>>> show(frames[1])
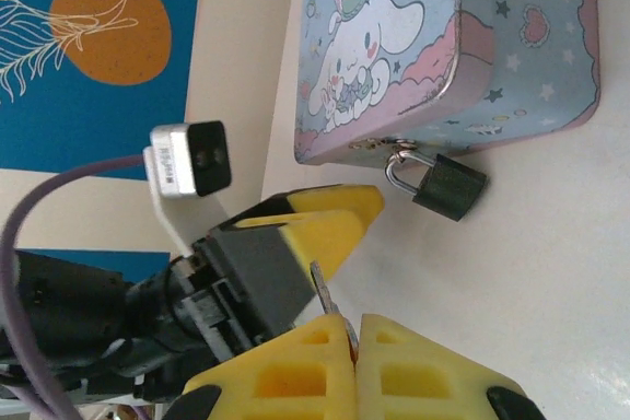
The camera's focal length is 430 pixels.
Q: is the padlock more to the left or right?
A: right
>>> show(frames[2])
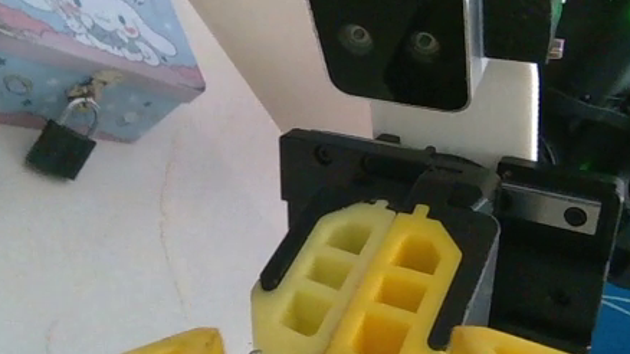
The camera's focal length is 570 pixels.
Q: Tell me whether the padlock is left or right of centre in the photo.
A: left
